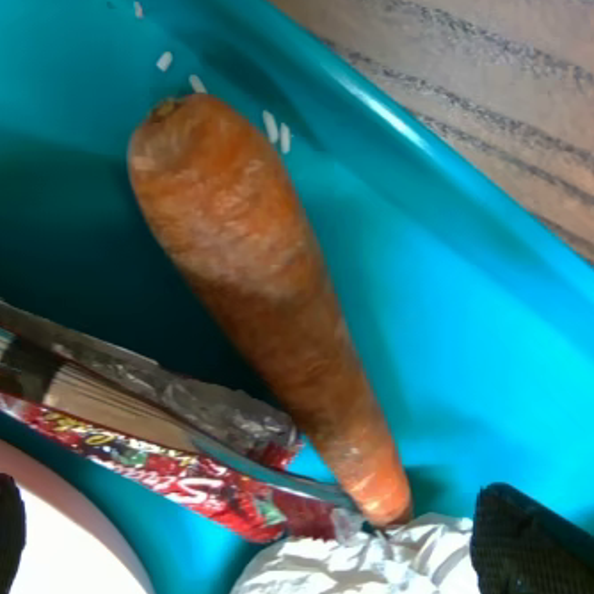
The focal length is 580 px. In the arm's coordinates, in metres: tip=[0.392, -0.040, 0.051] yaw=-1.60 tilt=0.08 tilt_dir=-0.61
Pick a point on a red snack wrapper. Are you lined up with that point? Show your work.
Red snack wrapper: at (171, 431)
Going straight down, the gripper lands at: (240, 419)
Offset right in the image ≈ -0.012 m
Offset up in the image ≈ 0.008 m, ignoring height (the point only appears below the landing spot because of the viewpoint)
Image right, in the arm's axes = (cos(yaw), sin(yaw)) = (cos(-1.60), sin(-1.60)) = (-0.029, -1.000)
Image up, in the arm's axes = (-sin(yaw), cos(yaw)) = (1.000, -0.029)
Move = offset right × image right + offset up × image up = -0.012 × (-0.029, -1.000) + 0.008 × (1.000, -0.029) = (0.008, 0.012) m
Goal = tip + move = (0.392, -0.040) + (0.008, 0.012) = (0.400, -0.028) m
Length of the move = √(0.008² + 0.012²) = 0.014 m
Lined up (within 0.02 m)? 0.014 < 0.02, so yes
